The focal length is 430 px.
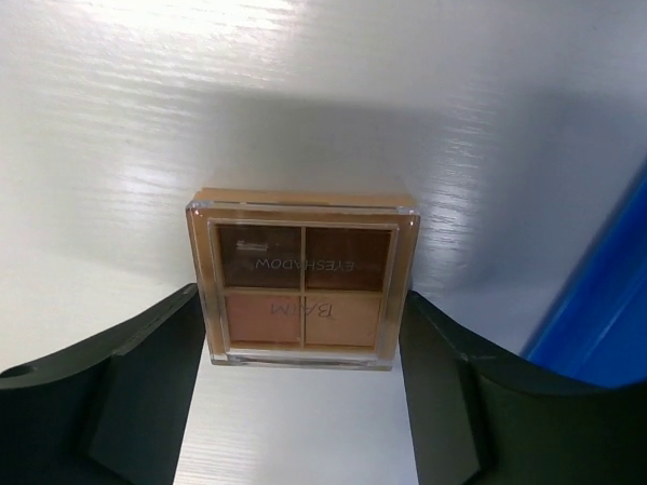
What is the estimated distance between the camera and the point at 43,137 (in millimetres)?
122

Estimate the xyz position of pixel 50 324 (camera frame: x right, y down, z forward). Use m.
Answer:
(-0.108, 0.032, 0.163)

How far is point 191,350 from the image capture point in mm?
128

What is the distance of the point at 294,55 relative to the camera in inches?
4.28

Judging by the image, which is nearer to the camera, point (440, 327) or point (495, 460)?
point (495, 460)

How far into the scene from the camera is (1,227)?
0.14 metres

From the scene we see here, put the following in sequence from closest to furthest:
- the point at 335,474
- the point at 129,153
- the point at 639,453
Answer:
the point at 639,453 → the point at 129,153 → the point at 335,474

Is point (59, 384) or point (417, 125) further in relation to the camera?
point (417, 125)

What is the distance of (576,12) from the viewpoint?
0.10m

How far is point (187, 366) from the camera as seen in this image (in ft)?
0.41

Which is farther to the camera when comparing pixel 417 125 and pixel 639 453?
pixel 417 125

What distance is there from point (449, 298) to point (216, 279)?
0.08 meters

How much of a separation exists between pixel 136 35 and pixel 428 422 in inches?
4.80

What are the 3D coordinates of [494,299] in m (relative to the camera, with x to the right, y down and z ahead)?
(0.060, 0.020, 0.149)

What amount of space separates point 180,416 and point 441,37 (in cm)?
12.3

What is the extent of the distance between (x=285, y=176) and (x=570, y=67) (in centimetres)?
8.0

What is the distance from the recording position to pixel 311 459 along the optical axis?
20.7 cm

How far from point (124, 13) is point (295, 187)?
0.204 feet

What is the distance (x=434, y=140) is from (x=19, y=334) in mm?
173

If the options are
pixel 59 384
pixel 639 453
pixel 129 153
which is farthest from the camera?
pixel 129 153

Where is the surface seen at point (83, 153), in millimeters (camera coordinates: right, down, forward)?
(-71, -26, 125)

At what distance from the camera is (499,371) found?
0.253 ft

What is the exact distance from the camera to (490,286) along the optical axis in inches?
5.74
